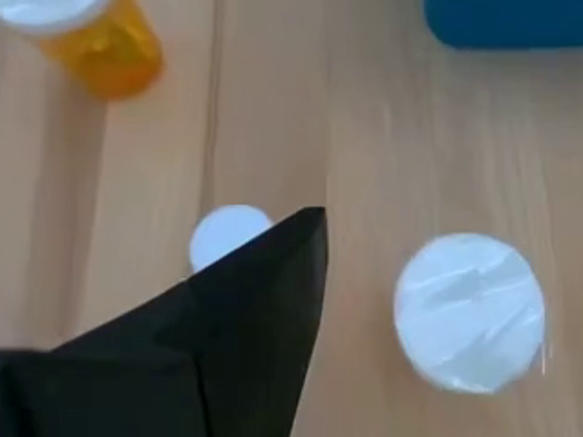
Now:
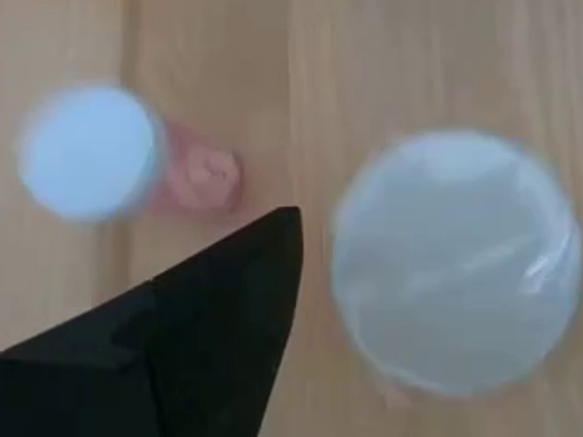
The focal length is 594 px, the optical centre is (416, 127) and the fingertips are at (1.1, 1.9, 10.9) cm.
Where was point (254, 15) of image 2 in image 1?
[302, 153]
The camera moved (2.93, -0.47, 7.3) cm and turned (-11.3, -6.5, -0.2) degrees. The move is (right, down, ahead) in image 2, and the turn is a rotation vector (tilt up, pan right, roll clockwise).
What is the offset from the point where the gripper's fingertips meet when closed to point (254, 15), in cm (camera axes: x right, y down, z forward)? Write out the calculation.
Match in image 1: (302, 153)
Lens distortion: small
Without the rotation = (302, 153) rotated by (11.3, 6.5, 0.2) degrees = (370, 35)
Shift in x = 370 - 254 = 116 px
Pixels from centre = 370 - 416 = -46 px
Depth = (focal length * move right - pixels from centre * move ahead) / shift = (594 * 2.93 - (-46) * 7.3) / 116 = (1740.42 - (-335.8)) / 116 = 2076.22 / 116 = 17.9 cm
Right of the camera = (x - centre x) * depth / focal length = (254 - 416) * 17.9 / 594 = -4.9 cm
Down from the camera = (y - centre y) * depth / focal length = (15 - 127) * 17.9 / 594 = -3.4 cm
From the fingertips = (right, down, depth) - fingertips = (-4.9, -3.4, 17.9) - (1.1, 1.9, 10.9) = (-6.0, -5.3, 7.0) cm
Between the fingers? no
